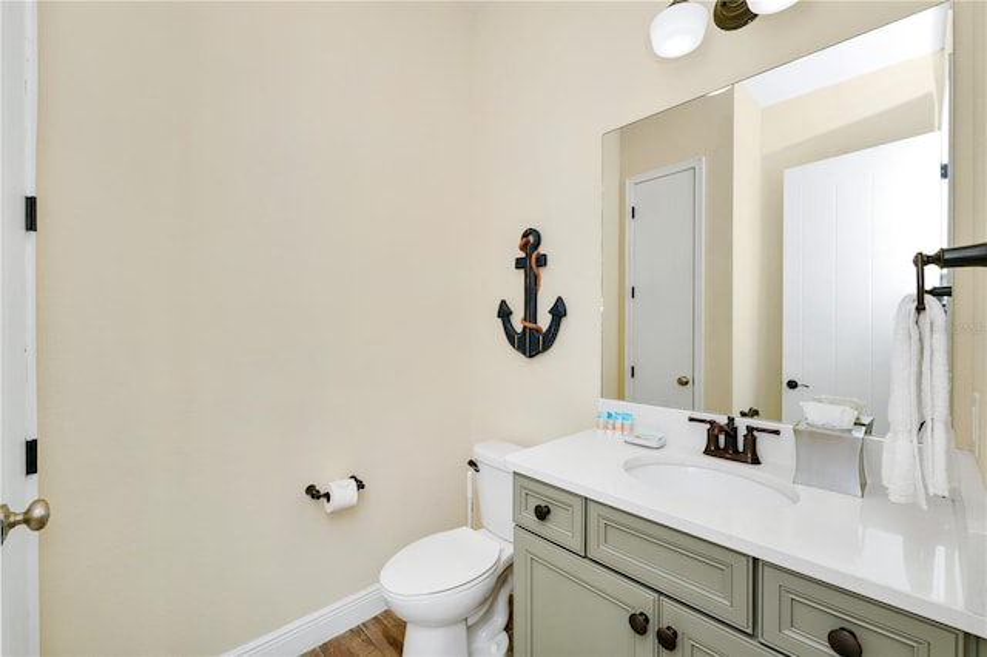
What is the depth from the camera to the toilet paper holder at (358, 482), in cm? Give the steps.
Edge pixels: (306, 495), (364, 482)
Actual size across the view ≈ 23.2 cm
Size in the image = √((364 − 306)² + (495 − 482)²) = 59 px
Focal length ≈ 440 px
Depth = focal length × actual size / size in the image = 440 × 23.2 / 59 = 173.0 cm
